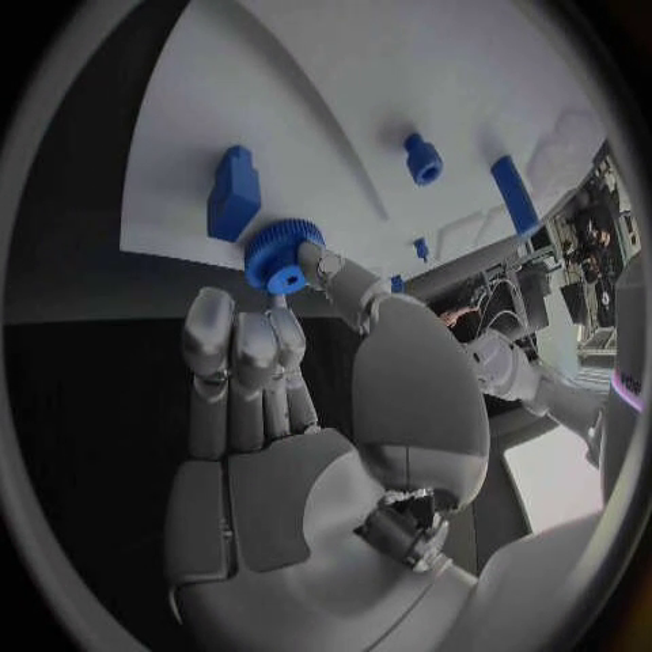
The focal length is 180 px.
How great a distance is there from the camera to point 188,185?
0.198 ft

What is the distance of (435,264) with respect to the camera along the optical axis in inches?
11.09

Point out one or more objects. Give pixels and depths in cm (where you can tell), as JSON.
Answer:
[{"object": "blue rod", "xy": [511, 190]}, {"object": "small blue collar", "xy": [424, 159], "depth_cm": 5.1}, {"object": "short hub", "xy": [283, 257], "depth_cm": 11.6}]

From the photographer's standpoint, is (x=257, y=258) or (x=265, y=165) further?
(x=257, y=258)

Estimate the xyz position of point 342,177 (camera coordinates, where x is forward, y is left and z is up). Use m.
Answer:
(0.085, -0.011, 0.062)

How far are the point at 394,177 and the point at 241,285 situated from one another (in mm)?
156

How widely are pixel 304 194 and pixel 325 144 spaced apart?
2.9 cm

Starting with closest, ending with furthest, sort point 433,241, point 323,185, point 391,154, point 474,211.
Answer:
1. point 391,154
2. point 323,185
3. point 474,211
4. point 433,241

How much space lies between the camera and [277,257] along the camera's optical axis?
0.383 ft

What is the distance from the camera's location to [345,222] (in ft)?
0.407

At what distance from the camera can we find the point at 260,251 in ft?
0.361

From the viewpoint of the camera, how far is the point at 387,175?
0.247 feet

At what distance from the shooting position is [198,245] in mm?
98

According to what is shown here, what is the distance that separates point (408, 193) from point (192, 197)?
11.9cm

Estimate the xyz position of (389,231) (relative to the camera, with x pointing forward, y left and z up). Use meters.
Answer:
(0.149, -0.060, 0.066)

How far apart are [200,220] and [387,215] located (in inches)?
4.86

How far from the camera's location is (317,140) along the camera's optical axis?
0.063 m

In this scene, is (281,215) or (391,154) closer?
(391,154)
